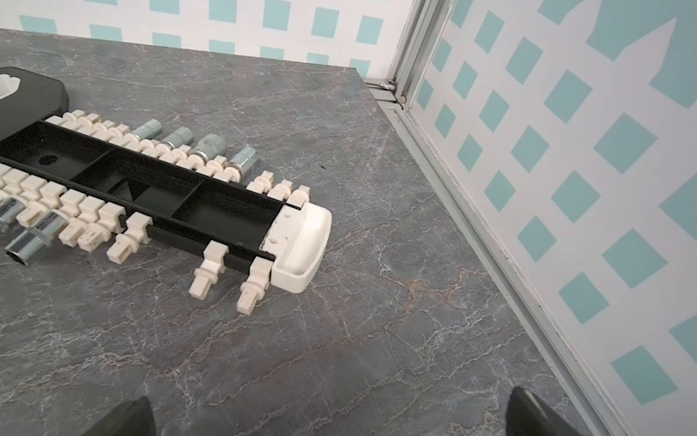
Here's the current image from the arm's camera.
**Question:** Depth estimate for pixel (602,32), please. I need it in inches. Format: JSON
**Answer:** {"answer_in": 11.4}

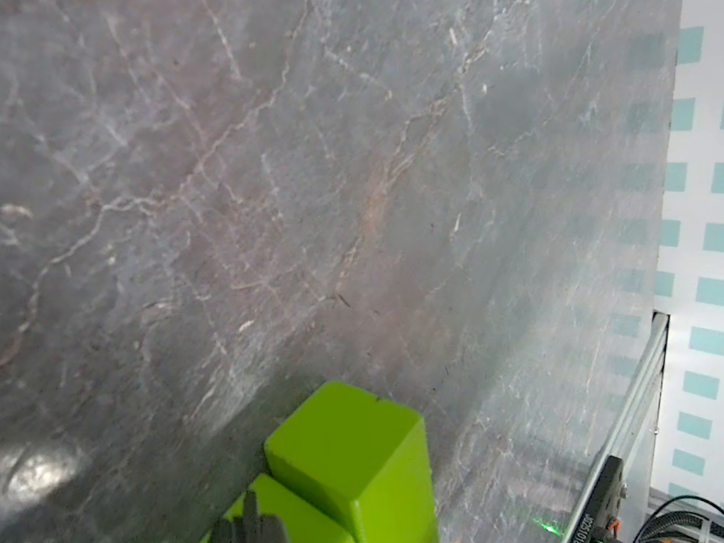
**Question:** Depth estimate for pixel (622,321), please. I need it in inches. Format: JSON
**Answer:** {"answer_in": 18.3}

